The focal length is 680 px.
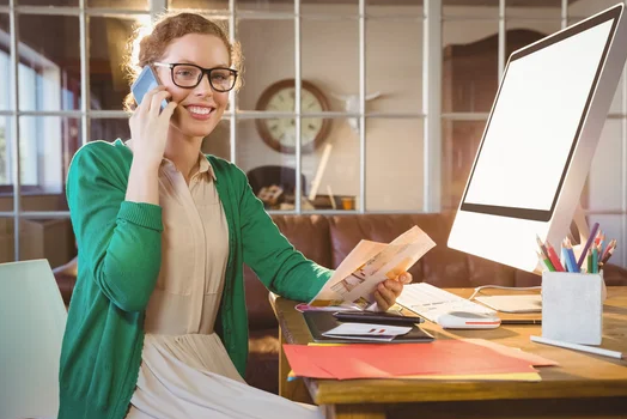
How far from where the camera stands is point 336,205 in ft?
12.3

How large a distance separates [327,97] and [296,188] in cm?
86

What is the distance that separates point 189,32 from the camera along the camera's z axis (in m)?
1.41

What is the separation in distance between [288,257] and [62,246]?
241 cm

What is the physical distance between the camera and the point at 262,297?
288cm

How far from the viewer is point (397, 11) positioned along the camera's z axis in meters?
4.04

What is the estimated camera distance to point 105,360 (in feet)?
3.82

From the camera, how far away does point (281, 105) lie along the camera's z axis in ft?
14.1

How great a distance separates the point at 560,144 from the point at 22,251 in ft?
9.44

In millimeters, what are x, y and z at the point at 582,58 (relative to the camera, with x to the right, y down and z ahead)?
(506, -285, 1268)

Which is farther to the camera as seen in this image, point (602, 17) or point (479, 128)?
point (479, 128)

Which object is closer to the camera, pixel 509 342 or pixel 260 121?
pixel 509 342

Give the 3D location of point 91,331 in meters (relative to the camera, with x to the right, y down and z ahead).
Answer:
(-0.40, 0.22, 1.22)

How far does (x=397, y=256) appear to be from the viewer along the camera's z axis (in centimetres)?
127

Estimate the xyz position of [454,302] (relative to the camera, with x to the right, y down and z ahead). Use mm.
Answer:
(300, 198, 1437)

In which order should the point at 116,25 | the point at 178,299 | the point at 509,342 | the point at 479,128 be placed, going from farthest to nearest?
the point at 479,128, the point at 116,25, the point at 178,299, the point at 509,342

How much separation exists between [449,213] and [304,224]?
0.69 m

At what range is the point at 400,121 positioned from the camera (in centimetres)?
527

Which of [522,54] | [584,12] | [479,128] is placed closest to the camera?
[522,54]

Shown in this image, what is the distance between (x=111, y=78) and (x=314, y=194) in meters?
1.27

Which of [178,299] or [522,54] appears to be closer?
[178,299]

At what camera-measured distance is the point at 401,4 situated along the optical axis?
3909 millimetres

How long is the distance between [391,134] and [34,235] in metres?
2.48
